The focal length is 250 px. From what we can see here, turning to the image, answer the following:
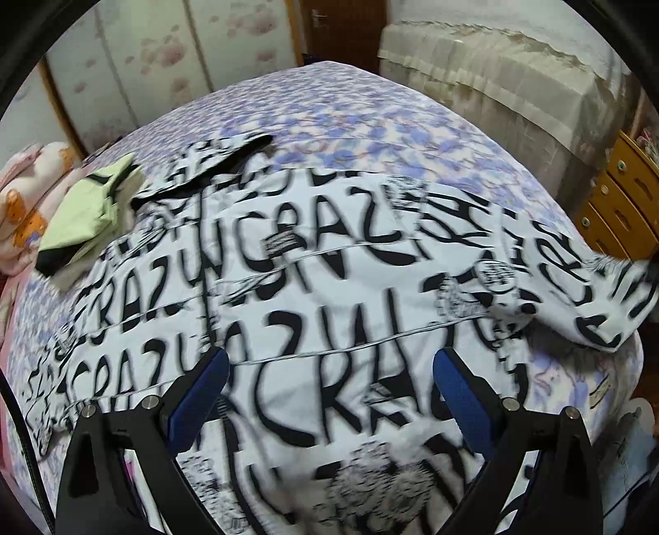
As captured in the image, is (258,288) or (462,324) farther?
(258,288)

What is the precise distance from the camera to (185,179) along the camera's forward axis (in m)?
0.365

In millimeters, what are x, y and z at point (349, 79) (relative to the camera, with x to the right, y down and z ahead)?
(64, -621, 605)

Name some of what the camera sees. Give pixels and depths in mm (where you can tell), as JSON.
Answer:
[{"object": "black-and-white lettered jacket", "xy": [312, 312], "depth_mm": 224}, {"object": "folded green garment", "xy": [86, 209]}, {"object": "sleeve", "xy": [592, 305]}, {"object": "bed", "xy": [370, 136], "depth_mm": 375}]

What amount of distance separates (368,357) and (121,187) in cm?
55.9

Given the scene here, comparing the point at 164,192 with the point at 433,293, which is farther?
the point at 164,192

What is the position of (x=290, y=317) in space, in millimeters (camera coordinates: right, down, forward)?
(-34, 35, 224)

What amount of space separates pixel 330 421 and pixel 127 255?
0.361 meters

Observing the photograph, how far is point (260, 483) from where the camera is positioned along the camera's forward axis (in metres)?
0.142

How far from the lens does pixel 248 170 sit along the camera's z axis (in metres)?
0.355

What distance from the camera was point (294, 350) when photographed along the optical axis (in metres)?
0.206

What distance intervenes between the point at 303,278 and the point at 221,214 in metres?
0.162

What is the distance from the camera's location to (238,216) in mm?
301

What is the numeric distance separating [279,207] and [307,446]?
0.844 feet

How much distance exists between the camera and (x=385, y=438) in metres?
0.165

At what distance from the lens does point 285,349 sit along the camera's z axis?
8.17 inches

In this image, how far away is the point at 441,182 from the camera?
294 mm

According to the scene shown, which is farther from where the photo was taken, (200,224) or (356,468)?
(200,224)
